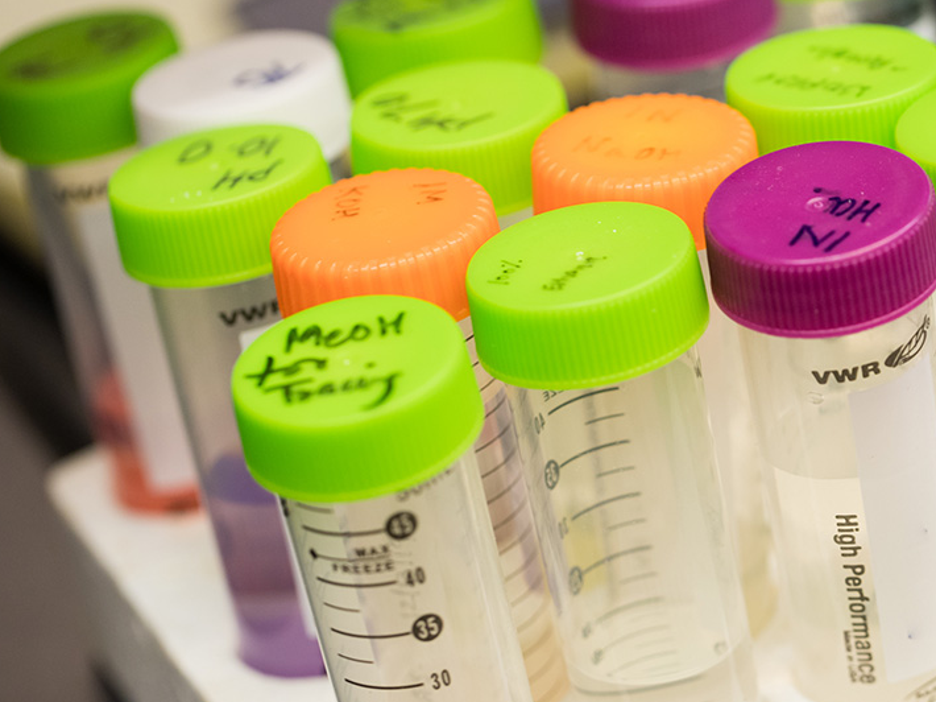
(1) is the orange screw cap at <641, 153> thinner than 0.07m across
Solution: yes
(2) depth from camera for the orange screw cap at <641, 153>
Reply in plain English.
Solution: The distance between the camera and the orange screw cap at <641, 153> comes out to 0.354m.
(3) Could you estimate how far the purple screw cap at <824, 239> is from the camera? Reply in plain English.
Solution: Measured from the camera, the purple screw cap at <824, 239> is 0.317m away.
